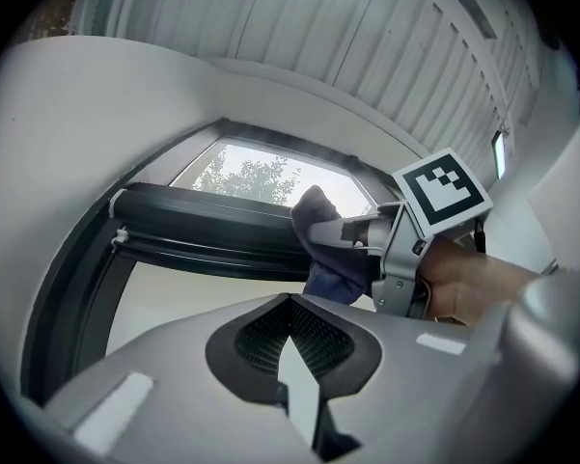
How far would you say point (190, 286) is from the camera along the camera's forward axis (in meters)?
0.208

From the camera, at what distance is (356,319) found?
2.73 inches

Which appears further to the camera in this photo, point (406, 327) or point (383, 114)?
point (383, 114)

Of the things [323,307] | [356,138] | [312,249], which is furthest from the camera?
[356,138]

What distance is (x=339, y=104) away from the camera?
725 millimetres

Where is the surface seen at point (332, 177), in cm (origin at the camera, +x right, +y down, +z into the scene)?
(28.7, -36.9, 92.2)

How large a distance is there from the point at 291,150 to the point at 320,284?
96.8 centimetres

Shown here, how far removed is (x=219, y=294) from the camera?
0.219 metres

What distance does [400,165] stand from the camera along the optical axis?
1.032 m

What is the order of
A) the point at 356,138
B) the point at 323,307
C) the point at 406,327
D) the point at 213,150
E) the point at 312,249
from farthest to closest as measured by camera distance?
the point at 356,138
the point at 213,150
the point at 312,249
the point at 323,307
the point at 406,327

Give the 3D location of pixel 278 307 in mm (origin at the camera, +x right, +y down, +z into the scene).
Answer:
(-8, 51, 91)

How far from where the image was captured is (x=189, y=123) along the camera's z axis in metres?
0.404

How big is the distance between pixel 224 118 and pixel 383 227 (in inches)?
40.43

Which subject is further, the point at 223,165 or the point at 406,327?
the point at 223,165

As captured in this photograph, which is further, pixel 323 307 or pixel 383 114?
pixel 383 114

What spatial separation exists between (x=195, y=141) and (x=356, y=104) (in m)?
0.993

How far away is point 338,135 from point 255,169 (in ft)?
2.025

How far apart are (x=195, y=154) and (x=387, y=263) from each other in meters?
0.660

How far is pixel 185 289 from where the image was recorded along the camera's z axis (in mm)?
202

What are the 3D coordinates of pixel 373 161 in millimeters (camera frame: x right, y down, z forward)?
(673, -559, 1002)

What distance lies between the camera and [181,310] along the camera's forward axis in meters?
0.182

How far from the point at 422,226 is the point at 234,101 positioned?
1.040m

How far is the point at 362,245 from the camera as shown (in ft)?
0.456
